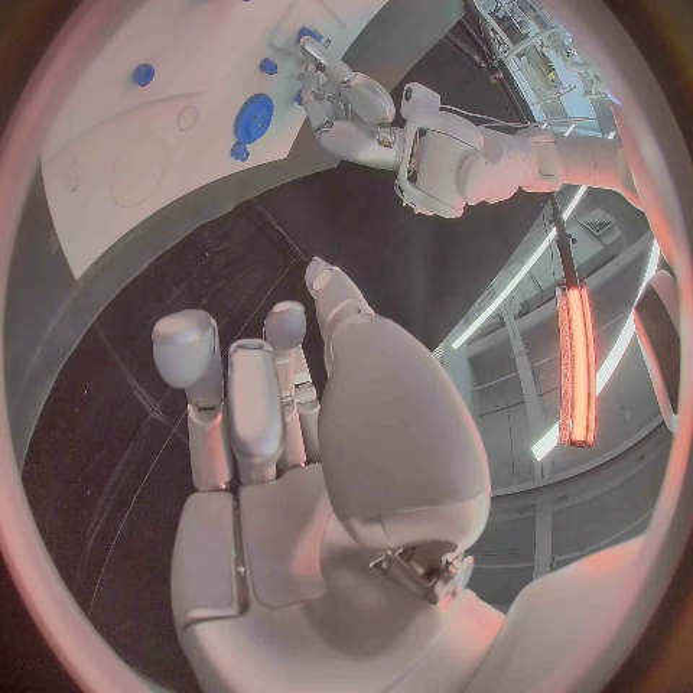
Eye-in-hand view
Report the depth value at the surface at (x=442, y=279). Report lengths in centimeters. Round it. 105 centimeters
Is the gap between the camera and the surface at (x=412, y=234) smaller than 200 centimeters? yes
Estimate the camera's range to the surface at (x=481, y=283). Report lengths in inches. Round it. 41 inches
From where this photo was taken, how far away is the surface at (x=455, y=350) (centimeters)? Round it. 221 centimeters
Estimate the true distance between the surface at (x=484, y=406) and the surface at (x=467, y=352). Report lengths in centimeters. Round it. 72 centimeters
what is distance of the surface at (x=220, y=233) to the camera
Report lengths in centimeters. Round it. 69 centimeters
